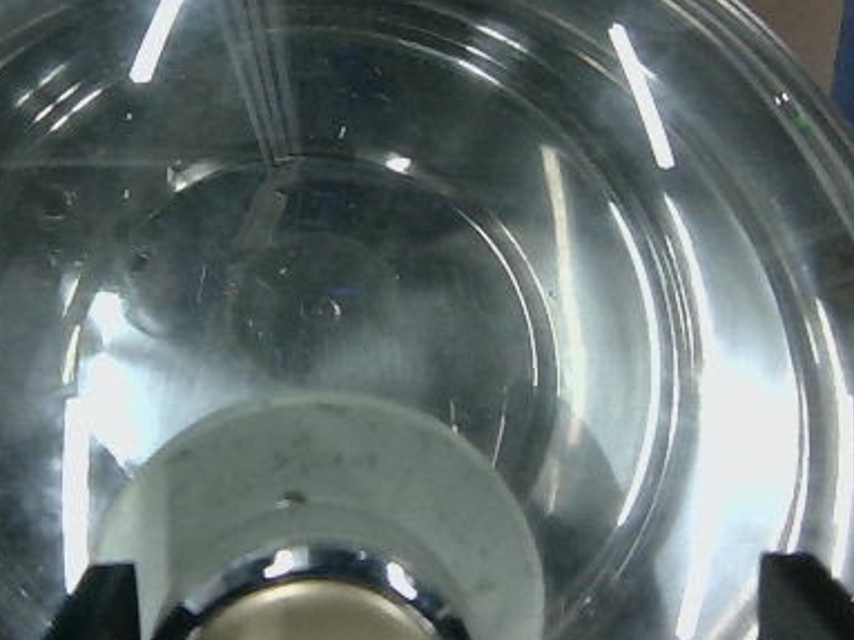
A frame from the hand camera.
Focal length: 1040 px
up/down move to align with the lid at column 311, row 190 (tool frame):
Up 0.053 metres
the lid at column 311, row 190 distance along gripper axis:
0.091 metres
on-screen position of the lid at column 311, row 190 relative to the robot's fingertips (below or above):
Above
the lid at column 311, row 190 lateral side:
Left
